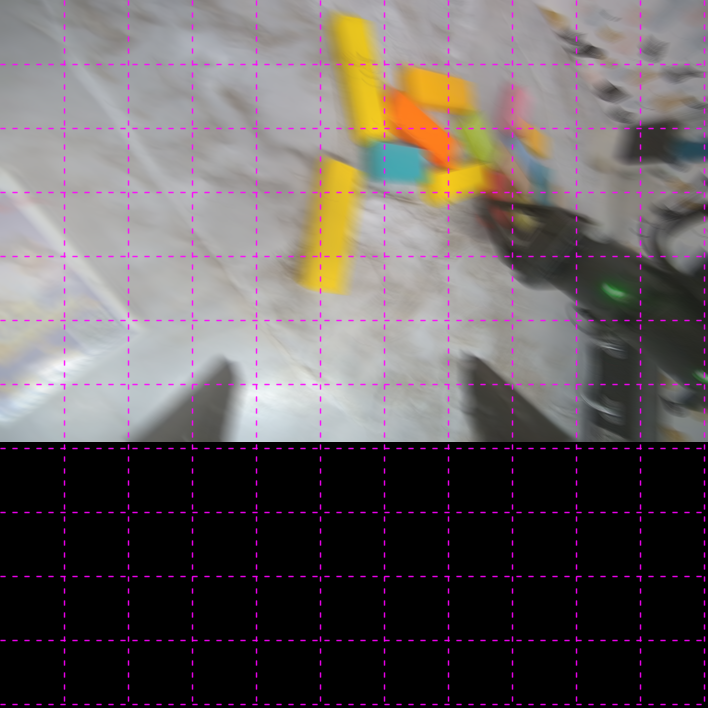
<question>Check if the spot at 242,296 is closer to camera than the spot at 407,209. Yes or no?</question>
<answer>Yes.</answer>
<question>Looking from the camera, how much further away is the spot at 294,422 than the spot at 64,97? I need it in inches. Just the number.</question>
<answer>2.1</answer>
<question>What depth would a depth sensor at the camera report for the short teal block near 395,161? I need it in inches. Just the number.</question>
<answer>8.5</answer>
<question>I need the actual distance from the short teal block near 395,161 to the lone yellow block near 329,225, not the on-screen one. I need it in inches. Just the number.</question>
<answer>3.3</answer>
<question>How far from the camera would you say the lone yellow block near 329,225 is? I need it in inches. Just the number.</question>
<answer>7.1</answer>
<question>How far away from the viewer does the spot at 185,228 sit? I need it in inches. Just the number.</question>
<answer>5.9</answer>
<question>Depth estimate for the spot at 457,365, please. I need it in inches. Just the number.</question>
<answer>10.7</answer>
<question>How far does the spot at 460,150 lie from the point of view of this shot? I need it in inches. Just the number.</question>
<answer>11.2</answer>
